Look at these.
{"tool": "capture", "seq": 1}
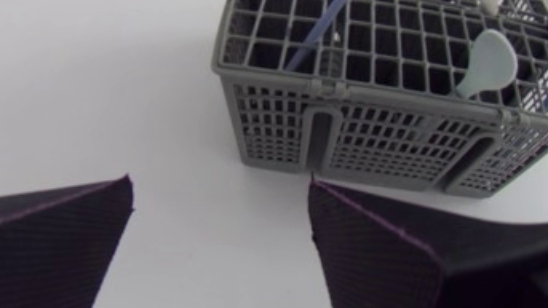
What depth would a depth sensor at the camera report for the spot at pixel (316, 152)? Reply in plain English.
The spot at pixel (316, 152) lies at roughly 25.0 cm from the camera.

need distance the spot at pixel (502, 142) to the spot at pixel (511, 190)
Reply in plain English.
The real-world distance between the spot at pixel (502, 142) and the spot at pixel (511, 190) is approximately 11.1 cm.

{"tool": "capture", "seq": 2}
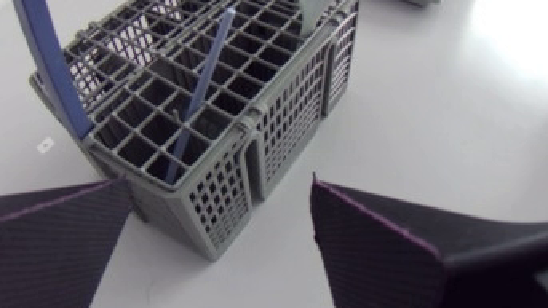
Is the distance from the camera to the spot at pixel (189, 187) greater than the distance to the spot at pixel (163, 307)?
No.

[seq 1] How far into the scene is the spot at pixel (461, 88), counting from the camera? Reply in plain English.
Along the camera's viewing axis, the spot at pixel (461, 88) is 16.8 cm out.

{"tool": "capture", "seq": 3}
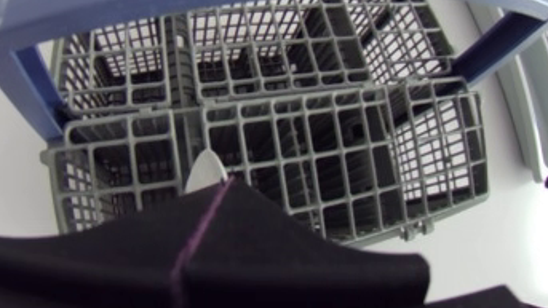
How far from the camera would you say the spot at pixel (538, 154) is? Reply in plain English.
Along the camera's viewing axis, the spot at pixel (538, 154) is 31.1 cm out.

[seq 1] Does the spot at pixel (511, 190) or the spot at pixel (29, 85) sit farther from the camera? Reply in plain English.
Of the spot at pixel (511, 190) and the spot at pixel (29, 85), the one with the larger depth is the spot at pixel (29, 85).

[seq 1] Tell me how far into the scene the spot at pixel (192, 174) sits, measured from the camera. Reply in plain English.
The z-distance from the camera to the spot at pixel (192, 174) is 27.7 cm.

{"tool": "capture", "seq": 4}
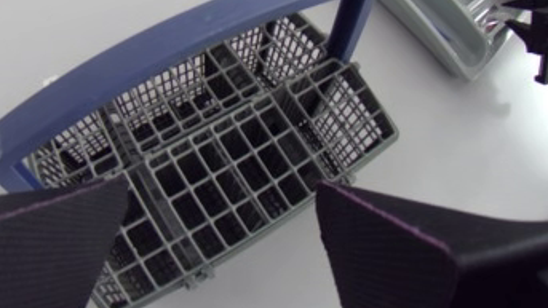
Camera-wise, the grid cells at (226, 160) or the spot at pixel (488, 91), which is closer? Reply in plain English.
Of the two, the grid cells at (226, 160) and the spot at pixel (488, 91), the one nearest the camera is the grid cells at (226, 160).

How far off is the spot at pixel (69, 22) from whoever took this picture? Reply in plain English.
The z-distance from the camera to the spot at pixel (69, 22) is 36.2 cm.

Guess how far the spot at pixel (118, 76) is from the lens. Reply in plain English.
The z-distance from the camera to the spot at pixel (118, 76) is 11.9 cm.

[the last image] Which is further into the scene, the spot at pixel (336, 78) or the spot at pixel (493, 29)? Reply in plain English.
Of the spot at pixel (336, 78) and the spot at pixel (493, 29), the one farther from the camera is the spot at pixel (493, 29).

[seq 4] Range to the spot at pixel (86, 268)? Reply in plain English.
The camera is separated from the spot at pixel (86, 268) by 8.4 cm.

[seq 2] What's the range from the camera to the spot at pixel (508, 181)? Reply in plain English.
The distance from the camera to the spot at pixel (508, 181) is 28.3 cm.

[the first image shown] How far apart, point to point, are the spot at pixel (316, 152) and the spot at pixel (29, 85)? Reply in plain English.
The segment joining the spot at pixel (316, 152) and the spot at pixel (29, 85) has a length of 30.4 cm.

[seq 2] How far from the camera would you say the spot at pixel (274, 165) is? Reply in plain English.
The range from the camera to the spot at pixel (274, 165) is 25.8 cm.

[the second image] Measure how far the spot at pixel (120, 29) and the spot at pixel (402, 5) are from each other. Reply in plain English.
The direct distance between the spot at pixel (120, 29) and the spot at pixel (402, 5) works out to 36.1 cm.

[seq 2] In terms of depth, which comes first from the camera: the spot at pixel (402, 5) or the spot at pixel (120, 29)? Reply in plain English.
Weighing the spot at pixel (402, 5) against the spot at pixel (120, 29) for camera distance, the nearer is the spot at pixel (120, 29).

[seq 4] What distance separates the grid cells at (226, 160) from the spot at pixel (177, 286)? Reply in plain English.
As the crow flies, the grid cells at (226, 160) to the spot at pixel (177, 286) is 8.0 cm.

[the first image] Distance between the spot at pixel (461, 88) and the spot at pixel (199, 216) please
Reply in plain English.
A straight line from the spot at pixel (461, 88) to the spot at pixel (199, 216) would be 19.5 cm long.

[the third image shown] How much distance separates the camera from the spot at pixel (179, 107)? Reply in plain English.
The camera depth at the spot at pixel (179, 107) is 15.2 cm.

